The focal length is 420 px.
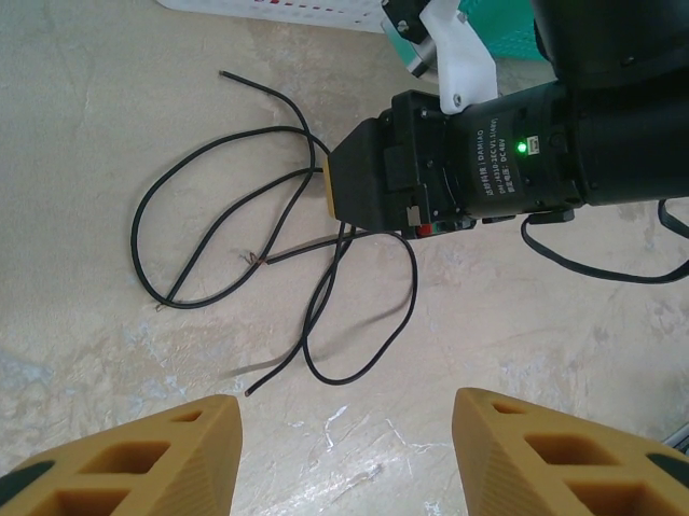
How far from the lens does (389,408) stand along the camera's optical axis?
289 mm

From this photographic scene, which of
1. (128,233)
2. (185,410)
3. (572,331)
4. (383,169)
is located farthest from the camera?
(572,331)

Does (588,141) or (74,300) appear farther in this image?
(74,300)

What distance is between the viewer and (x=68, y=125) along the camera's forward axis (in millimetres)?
230

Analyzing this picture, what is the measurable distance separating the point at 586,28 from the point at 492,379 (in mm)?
275

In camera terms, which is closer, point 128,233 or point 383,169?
point 383,169

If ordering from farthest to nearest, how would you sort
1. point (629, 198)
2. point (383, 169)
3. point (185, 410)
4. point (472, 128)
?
point (383, 169), point (472, 128), point (629, 198), point (185, 410)

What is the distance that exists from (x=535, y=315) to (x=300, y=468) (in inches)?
9.68

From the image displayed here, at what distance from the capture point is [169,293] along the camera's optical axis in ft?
0.77

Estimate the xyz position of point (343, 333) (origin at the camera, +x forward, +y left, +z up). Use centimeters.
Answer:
(28.4, 0.1, -5.1)

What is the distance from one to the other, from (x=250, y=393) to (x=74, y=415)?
3.50 inches

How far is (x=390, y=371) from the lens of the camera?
0.30m

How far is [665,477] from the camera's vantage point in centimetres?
5.7

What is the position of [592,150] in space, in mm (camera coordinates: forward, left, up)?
(150, -89, 39)

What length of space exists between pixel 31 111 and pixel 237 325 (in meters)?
0.16

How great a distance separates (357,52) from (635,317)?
39.7 cm

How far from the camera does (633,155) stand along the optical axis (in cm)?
14.2

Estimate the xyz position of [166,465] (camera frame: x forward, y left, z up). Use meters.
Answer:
(0.063, 0.027, -0.031)

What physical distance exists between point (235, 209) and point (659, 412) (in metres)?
0.47

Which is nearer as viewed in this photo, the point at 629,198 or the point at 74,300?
the point at 629,198

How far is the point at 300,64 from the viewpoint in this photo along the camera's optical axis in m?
0.31

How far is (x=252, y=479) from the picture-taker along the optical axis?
0.783ft

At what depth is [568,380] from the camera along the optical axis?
0.38 m
